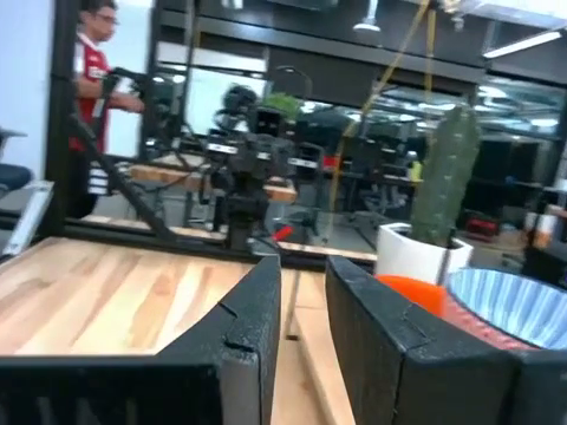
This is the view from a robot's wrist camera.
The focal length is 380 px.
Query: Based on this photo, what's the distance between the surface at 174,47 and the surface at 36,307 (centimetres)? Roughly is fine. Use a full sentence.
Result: The direct distance between the surface at 174,47 and the surface at 36,307 works out to 453 centimetres.
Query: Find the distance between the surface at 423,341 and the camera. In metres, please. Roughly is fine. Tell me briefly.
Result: The surface at 423,341 is at a depth of 0.06 metres.
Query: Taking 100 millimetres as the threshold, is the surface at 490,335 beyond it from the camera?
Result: yes
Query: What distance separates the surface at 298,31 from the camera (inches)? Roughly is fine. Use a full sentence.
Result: The z-distance from the camera to the surface at 298,31 is 185 inches.
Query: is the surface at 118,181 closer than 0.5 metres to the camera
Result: no
